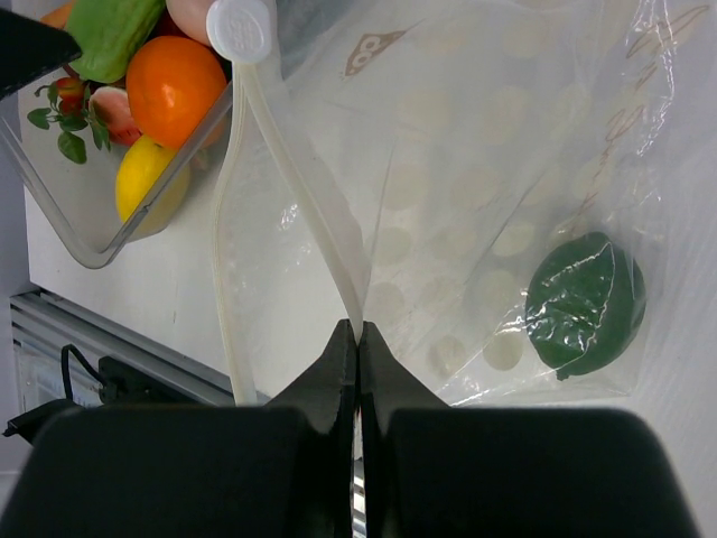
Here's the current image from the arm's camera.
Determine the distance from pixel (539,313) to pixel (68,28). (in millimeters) That's roughly 388 mm.
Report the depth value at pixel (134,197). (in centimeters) 38.6 cm from the camera.
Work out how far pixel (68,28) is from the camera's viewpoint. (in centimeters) It's 30.5 cm away.
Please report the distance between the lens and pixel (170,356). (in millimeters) It's about 523 mm away.
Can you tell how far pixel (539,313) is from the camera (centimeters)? Close to 31.1 cm.
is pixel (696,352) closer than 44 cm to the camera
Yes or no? Yes.
